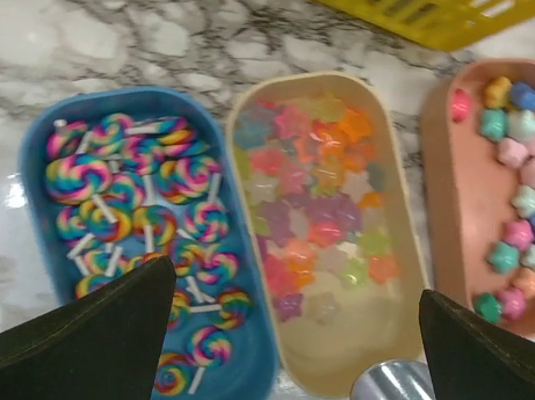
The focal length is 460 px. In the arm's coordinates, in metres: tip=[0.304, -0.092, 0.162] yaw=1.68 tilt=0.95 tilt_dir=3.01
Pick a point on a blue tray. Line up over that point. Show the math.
Blue tray: pixel (233, 390)
Going straight down, the gripper lands at: (232, 284)
Gap right in the picture ≈ 0.002 m
Gap up in the picture ≈ -0.065 m
Picture right, in the arm's axes = (cos(yaw), sin(yaw)) = (cos(1.68), sin(1.68)) = (-0.109, 0.994)
Picture up, in the arm's axes = (-sin(yaw), cos(yaw)) = (-0.994, -0.109)
Move = gap right × picture right + gap up × picture up = 0.002 × (-0.109, 0.994) + (-0.065) × (-0.994, -0.109) = (0.064, 0.009) m
Target = tip + move = (0.304, -0.092) + (0.064, 0.009) = (0.368, -0.083) m
Length of the move = √(0.064² + 0.009²) = 0.065 m
Lined up already (within 0.02 m)? 0.065 ≥ 0.02, so no
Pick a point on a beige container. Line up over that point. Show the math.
Beige container: pixel (375, 326)
Going straight down, the gripper lands at: (232, 284)
Gap right in the picture ≈ 0.099 m
Gap up in the picture ≈ -0.031 m
Picture right, in the arm's axes = (cos(yaw), sin(yaw)) = (cos(1.68), sin(1.68)) = (-0.109, 0.994)
Picture up, in the arm's axes = (-sin(yaw), cos(yaw)) = (-0.994, -0.109)
Move = gap right × picture right + gap up × picture up = 0.099 × (-0.109, 0.994) + (-0.031) × (-0.994, -0.109) = (0.020, 0.102) m
Target = tip + move = (0.304, -0.092) + (0.020, 0.102) = (0.324, 0.010) m
Length of the move = √(0.020² + 0.102²) = 0.104 m
Lined up already (within 0.02 m)? 0.104 ≥ 0.02, so no
